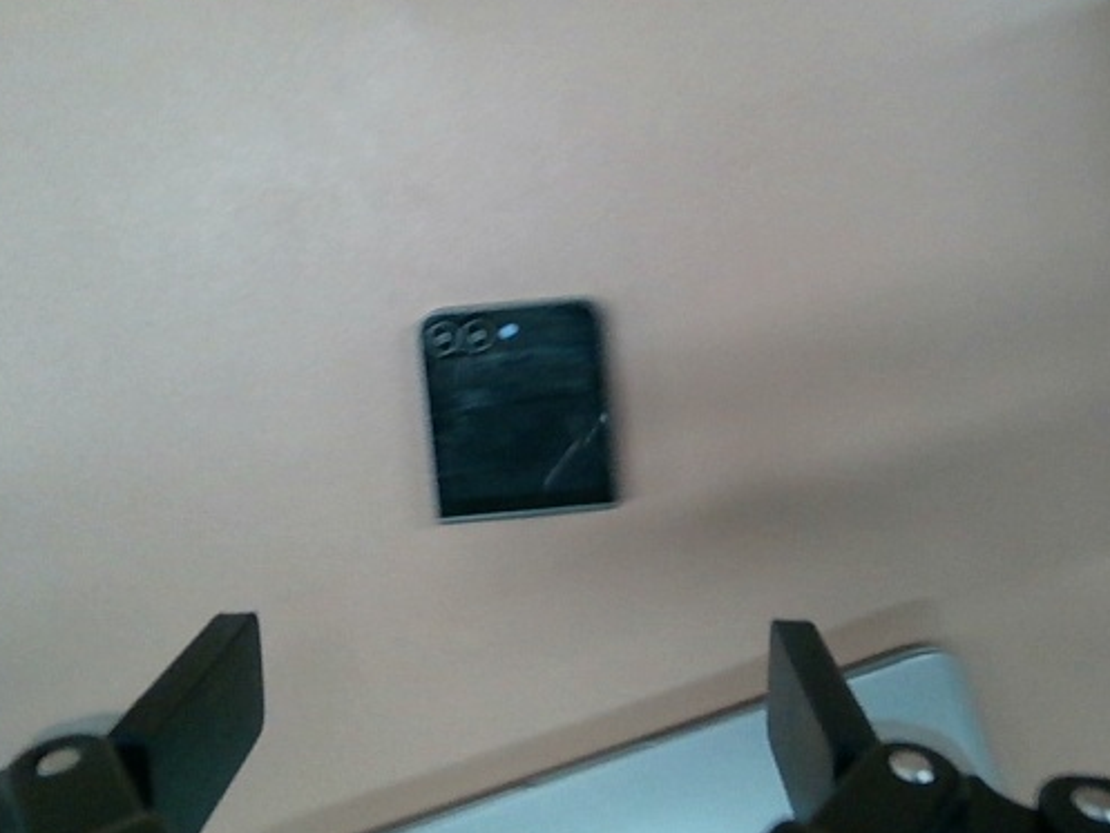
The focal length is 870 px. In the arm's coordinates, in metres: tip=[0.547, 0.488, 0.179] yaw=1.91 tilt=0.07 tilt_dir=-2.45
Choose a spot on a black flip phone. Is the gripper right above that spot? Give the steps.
Black flip phone: at (521, 436)
Spot straight below the gripper: (559, 453)
Error right in the picture: about -0.015 m
Error up in the picture: about 0.006 m
Picture right, in the arm's axes = (cos(yaw), sin(yaw)) = (cos(1.91), sin(1.91)) = (-0.333, 0.943)
Picture up, in the arm's axes = (-sin(yaw), cos(yaw)) = (-0.943, -0.333)
Move = error right * picture right + error up * picture up = -0.015 * (-0.333, 0.943) + 0.006 * (-0.943, -0.333) = (-0.001, -0.016) m
Goal = tip + move = (0.547, 0.488) + (-0.001, -0.016) = (0.546, 0.472) m
Length of the move = sqrt((-0.001)^2 + (-0.016)^2) = 0.016 m
Lined up (within 0.02 m)? 0.016 < 0.02, so yes
